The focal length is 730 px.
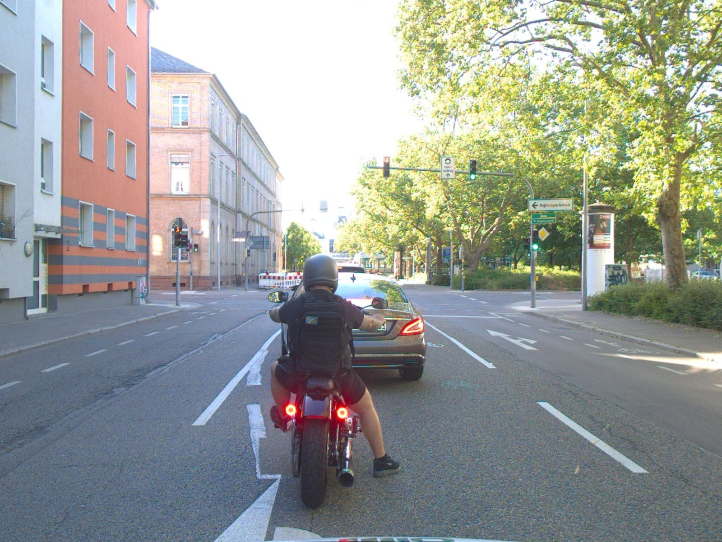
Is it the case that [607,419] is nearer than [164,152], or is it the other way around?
[607,419]

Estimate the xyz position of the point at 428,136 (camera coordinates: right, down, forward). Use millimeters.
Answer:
(4871, -9253, 52464)

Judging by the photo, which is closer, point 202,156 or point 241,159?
point 202,156

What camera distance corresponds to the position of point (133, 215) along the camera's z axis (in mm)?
29105

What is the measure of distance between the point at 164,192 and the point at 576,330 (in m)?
34.7

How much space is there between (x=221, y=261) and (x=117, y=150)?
26981 millimetres

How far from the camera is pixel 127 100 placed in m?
28.1

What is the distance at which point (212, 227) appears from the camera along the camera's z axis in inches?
1980

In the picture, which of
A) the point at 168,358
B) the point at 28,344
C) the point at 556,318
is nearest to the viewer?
the point at 168,358

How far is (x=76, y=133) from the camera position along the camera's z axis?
22.8m

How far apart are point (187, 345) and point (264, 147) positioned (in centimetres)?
6176

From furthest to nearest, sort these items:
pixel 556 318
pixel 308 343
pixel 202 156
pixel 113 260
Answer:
pixel 202 156 → pixel 113 260 → pixel 556 318 → pixel 308 343

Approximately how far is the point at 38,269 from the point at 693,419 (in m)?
18.7

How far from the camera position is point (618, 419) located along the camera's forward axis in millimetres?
7660

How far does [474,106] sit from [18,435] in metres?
19.2

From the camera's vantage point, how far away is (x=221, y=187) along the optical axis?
5362 centimetres

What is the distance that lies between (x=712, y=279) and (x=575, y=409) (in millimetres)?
14476

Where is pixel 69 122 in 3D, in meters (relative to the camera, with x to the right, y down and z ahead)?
(-8.90, -4.33, 22.20)

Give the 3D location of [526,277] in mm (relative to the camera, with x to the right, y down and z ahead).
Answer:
(11833, 439, 52243)

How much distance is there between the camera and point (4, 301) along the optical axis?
18.4m

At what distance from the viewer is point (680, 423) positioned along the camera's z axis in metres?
7.55

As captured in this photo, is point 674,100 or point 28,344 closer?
point 28,344

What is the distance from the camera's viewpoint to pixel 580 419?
25.2 ft
